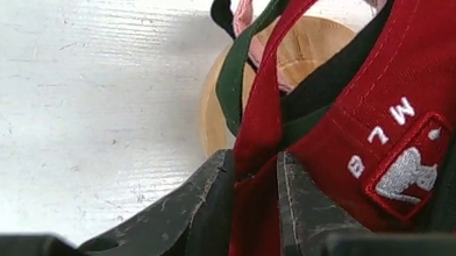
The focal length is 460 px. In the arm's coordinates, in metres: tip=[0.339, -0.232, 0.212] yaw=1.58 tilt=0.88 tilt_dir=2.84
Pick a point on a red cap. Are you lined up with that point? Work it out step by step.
Red cap: pixel (375, 153)
Going straight down, the gripper lands at: (255, 162)
Offset right in the image ≈ 0.023 m
Offset up in the image ≈ 0.008 m
Image right, in the arm's axes = (cos(yaw), sin(yaw)) = (cos(1.58), sin(1.58)) = (-0.009, 1.000)
Image up, in the arm's axes = (-sin(yaw), cos(yaw)) = (-1.000, -0.009)
Move = offset right × image right + offset up × image up = 0.023 × (-0.009, 1.000) + 0.008 × (-1.000, -0.009) = (-0.008, 0.023) m
Target = tip + move = (0.339, -0.232) + (-0.008, 0.023) = (0.331, -0.209) m
Length of the move = √((-0.008)² + 0.023²) = 0.024 m
Lined up (within 0.02 m)? 0.024 ≥ 0.02, so no
